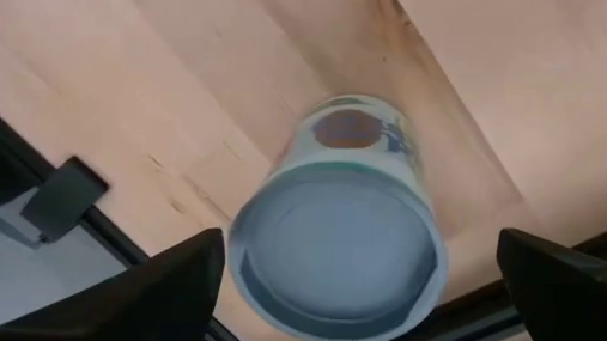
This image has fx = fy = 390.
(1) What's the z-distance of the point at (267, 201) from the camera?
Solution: about 10.5 cm
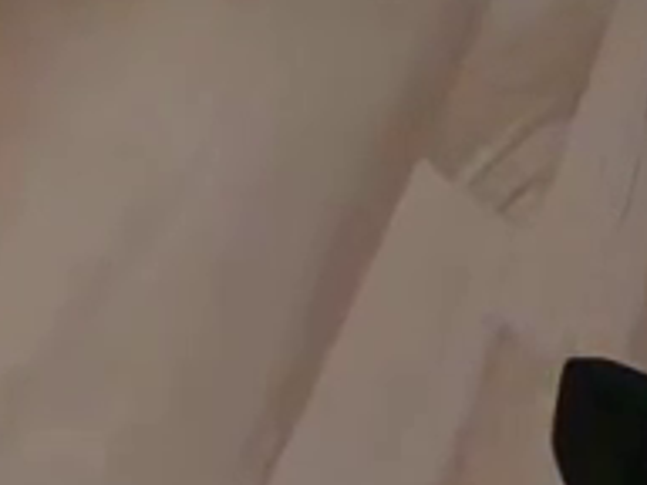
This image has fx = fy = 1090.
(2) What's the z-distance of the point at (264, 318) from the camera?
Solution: about 31.3 cm
